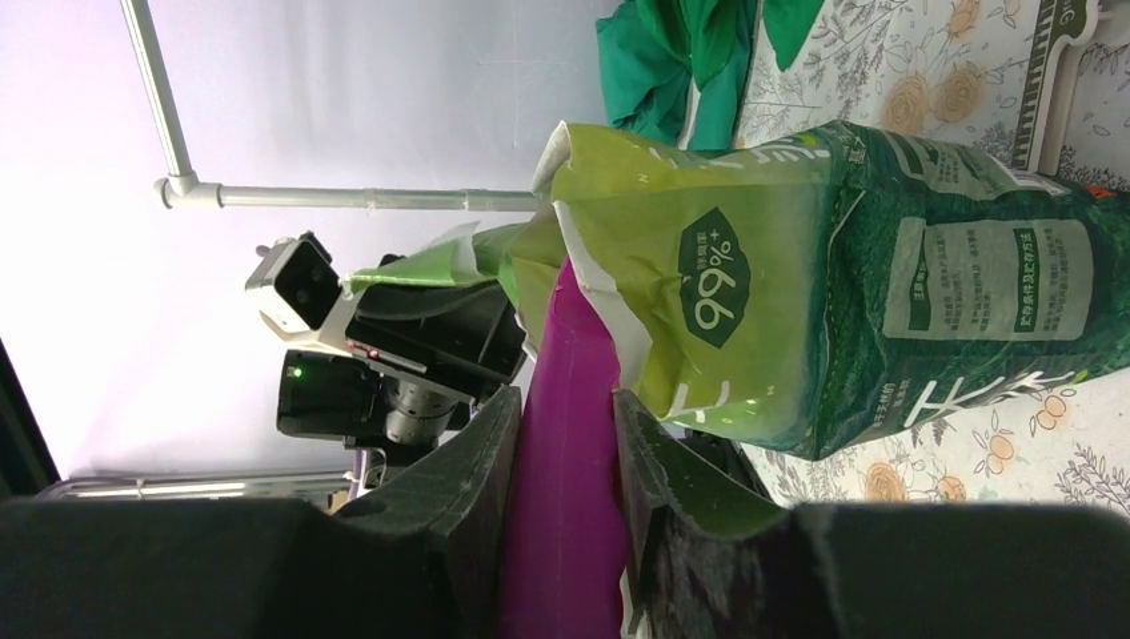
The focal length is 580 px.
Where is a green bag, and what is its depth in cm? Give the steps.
Pixel: (849, 282)
Endpoints: (811, 131), (811, 458)
Size in pixels = 458 - 131 = 327 px
True size: about 11.6 cm
Distance = focal length * true size / size in pixels = 580 * 11.6 / 327 = 20.6 cm
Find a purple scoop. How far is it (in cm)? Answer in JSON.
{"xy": [566, 533], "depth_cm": 10.0}
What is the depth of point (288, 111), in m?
0.686
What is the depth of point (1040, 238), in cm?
20.0
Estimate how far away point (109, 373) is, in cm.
82.2
